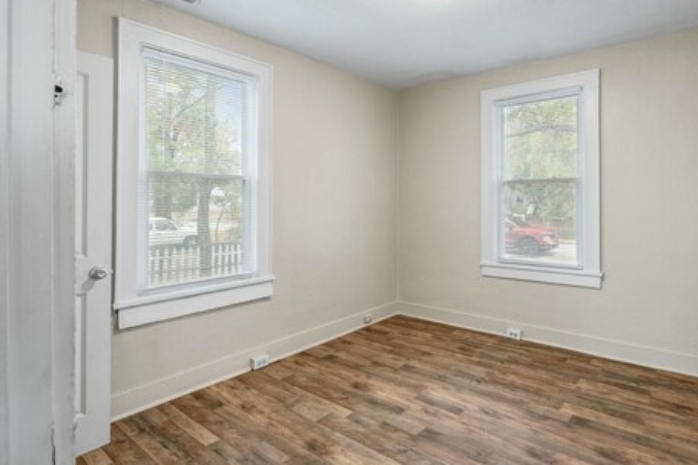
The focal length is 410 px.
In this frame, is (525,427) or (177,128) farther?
(177,128)

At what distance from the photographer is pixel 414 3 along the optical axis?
2.59 m

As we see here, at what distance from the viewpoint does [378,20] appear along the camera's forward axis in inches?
113

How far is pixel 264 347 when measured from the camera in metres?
3.47

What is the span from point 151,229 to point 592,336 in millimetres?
3482

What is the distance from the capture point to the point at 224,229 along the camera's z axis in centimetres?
327

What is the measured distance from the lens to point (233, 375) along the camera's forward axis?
3266 millimetres

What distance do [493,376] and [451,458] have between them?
1.04 m

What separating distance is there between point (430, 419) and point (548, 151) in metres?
2.51

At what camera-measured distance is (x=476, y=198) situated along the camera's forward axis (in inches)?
157

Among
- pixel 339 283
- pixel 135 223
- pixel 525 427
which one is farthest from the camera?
pixel 339 283

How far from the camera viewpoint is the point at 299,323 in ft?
12.3

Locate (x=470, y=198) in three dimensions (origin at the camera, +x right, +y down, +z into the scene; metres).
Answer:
(1.26, -0.35, 4.05)

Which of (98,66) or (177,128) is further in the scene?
(177,128)

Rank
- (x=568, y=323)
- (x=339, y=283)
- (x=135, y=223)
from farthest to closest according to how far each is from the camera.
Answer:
(x=339, y=283) > (x=568, y=323) > (x=135, y=223)

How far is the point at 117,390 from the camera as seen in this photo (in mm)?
2751

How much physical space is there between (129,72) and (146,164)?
1.87 feet

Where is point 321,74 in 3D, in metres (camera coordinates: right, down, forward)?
(-0.23, -1.49, 3.81)

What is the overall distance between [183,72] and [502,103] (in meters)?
2.76

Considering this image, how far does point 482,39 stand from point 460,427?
2.80 metres

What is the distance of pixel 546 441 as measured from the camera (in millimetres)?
2182

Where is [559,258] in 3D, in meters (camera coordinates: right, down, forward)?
(1.91, 0.23, 3.50)

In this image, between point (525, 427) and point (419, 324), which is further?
point (419, 324)
